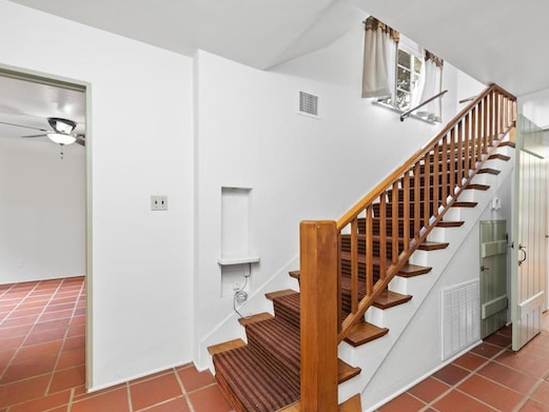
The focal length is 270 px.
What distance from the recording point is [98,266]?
6.75 feet

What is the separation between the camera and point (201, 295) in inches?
90.5

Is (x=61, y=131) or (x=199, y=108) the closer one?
(x=199, y=108)

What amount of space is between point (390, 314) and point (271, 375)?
0.95 metres

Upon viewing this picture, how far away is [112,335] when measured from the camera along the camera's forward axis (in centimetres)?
209

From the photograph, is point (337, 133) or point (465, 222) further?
point (337, 133)

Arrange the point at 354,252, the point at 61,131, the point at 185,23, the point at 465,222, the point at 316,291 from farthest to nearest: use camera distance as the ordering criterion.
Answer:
the point at 61,131 → the point at 465,222 → the point at 185,23 → the point at 354,252 → the point at 316,291

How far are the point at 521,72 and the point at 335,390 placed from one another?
316 cm

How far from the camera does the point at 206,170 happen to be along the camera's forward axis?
2.33 m

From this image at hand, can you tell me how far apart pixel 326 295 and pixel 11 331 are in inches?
144

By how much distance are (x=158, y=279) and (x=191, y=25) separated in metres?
1.98

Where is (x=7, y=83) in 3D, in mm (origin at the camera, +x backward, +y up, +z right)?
(-2959, 1268, -2777)

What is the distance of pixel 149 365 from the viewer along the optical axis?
222cm

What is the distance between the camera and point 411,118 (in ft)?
13.6

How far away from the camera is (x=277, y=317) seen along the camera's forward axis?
2436 millimetres

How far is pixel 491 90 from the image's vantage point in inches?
116

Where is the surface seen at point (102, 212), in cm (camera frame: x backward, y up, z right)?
(-208, -5, -129)

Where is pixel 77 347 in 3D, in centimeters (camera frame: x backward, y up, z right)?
(-267, -138, -192)

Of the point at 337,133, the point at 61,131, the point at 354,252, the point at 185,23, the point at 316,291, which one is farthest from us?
the point at 61,131

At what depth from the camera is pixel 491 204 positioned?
2.85 meters

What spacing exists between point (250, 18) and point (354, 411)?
8.70 feet

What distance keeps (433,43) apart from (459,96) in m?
4.03
